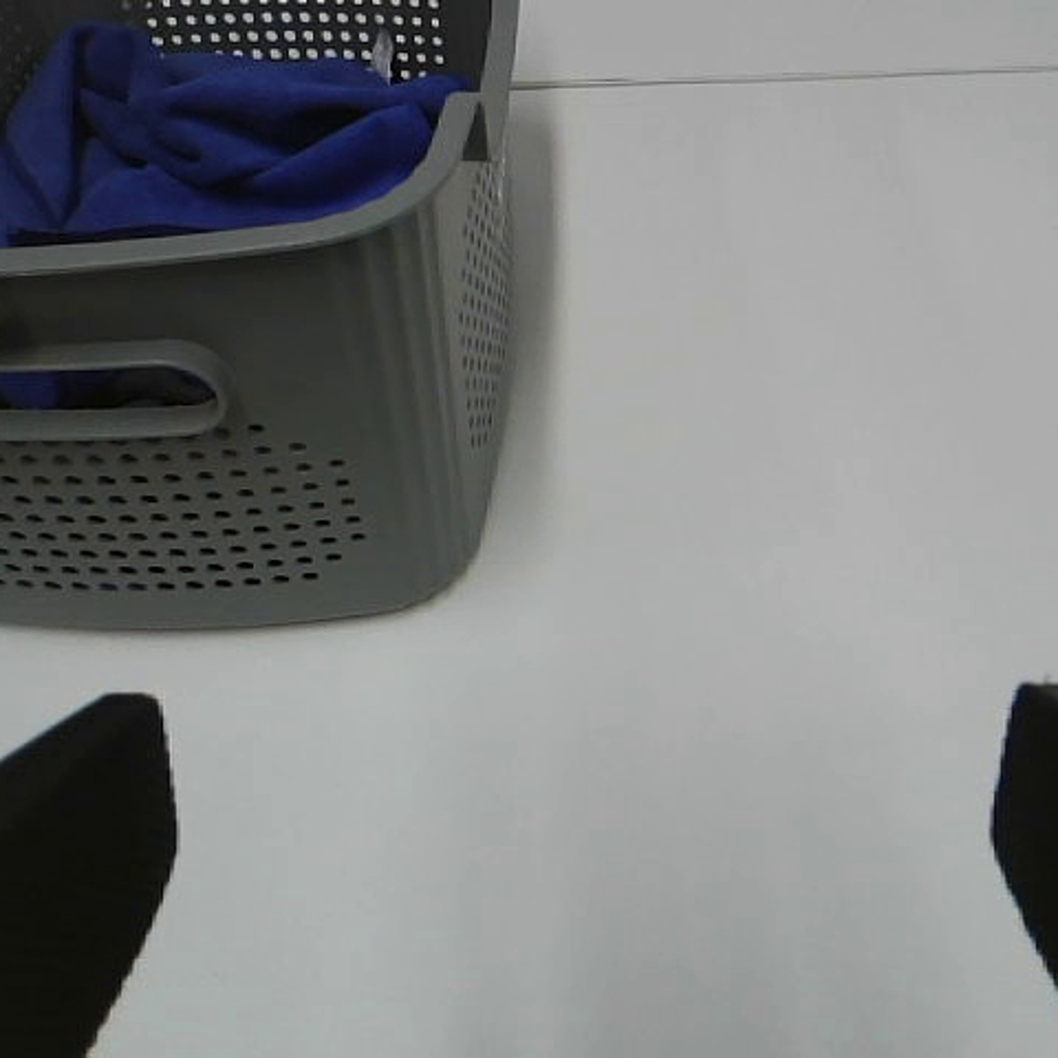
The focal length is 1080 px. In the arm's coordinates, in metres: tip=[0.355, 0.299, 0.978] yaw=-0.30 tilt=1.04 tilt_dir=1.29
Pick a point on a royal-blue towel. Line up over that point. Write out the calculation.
Royal-blue towel: pixel (195, 133)
Where the gripper would land: below the image
Gap right in the image: about -0.175 m
Gap up in the image: about 0.375 m
Image right, in the arm's axes = (cos(yaw), sin(yaw)) = (cos(-0.30), sin(-0.30)) = (0.955, -0.296)
Image up, in the arm's axes = (-sin(yaw), cos(yaw)) = (0.296, 0.955)
Move = gap right * image right + gap up * image up = -0.175 * (0.955, -0.296) + 0.375 * (0.296, 0.955) = (-0.056, 0.410) m
Target = tip + move = (0.355, 0.299) + (-0.056, 0.410) = (0.299, 0.709) m
Distance to move = sqrt((-0.056)^2 + 0.410^2) = 0.414 m
Lined up before moving (within 0.02 m)? 0.414 >= 0.02, so no
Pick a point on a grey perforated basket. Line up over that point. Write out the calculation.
Grey perforated basket: pixel (278, 466)
Where the gripper would land: below the image
Gap right in the image: about -0.099 m
Gap up in the image: about 0.170 m
Image right, in the arm's axes = (cos(yaw), sin(yaw)) = (cos(-0.30), sin(-0.30)) = (0.955, -0.296)
Image up, in the arm's axes = (-sin(yaw), cos(yaw)) = (0.296, 0.955)
Move = gap right * image right + gap up * image up = -0.099 * (0.955, -0.296) + 0.170 * (0.296, 0.955) = (-0.044, 0.192) m
Target = tip + move = (0.355, 0.299) + (-0.044, 0.192) = (0.311, 0.491) m
Distance to move = sqrt((-0.044)^2 + 0.192^2) = 0.197 m
Lined up before moving (within 0.02 m)? 0.197 >= 0.02, so no
